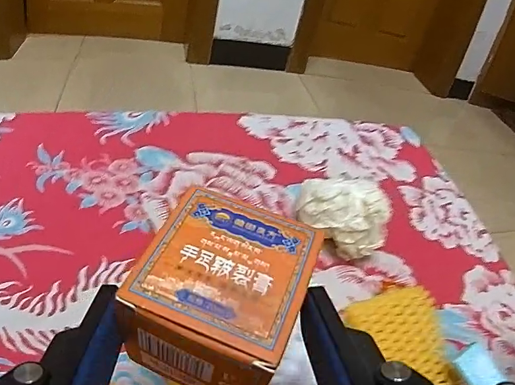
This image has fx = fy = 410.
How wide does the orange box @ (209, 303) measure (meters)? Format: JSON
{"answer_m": 0.043}

